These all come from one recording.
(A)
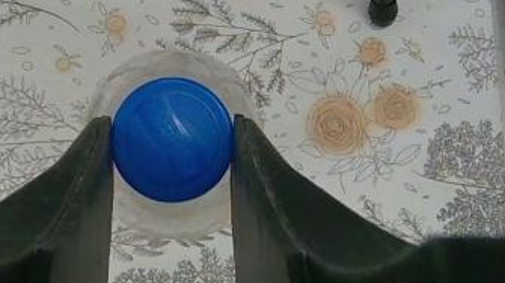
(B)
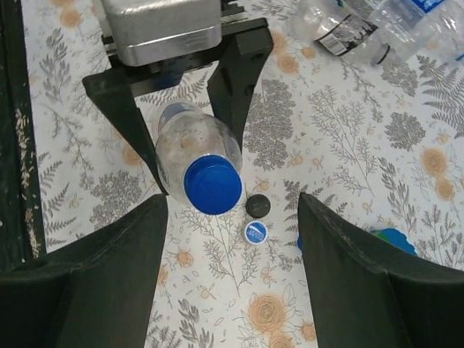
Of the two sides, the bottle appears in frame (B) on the right.
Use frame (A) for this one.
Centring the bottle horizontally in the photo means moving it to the right.
